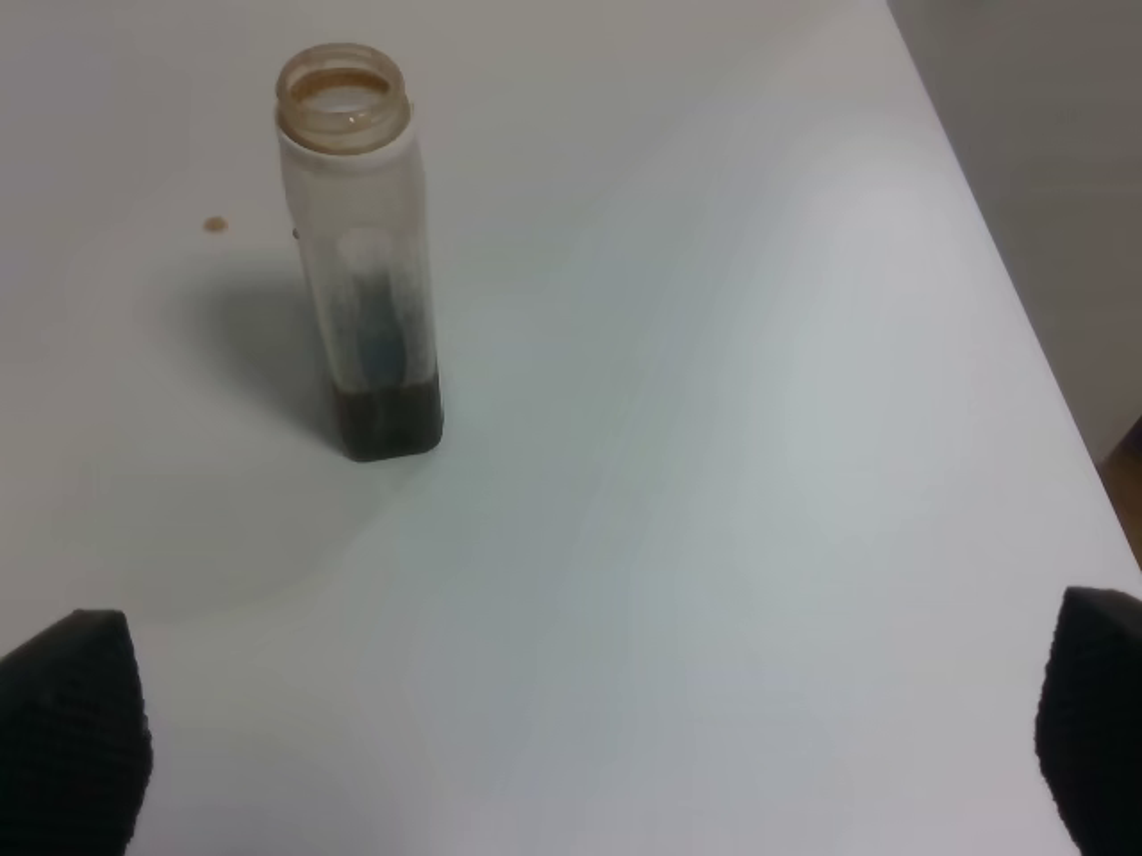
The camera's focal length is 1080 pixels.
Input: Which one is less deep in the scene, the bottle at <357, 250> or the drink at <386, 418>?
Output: bottle
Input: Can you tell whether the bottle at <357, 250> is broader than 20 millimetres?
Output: Yes
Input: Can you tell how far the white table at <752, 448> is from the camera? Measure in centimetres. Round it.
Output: 43
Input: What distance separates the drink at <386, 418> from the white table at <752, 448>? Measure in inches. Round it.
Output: 6
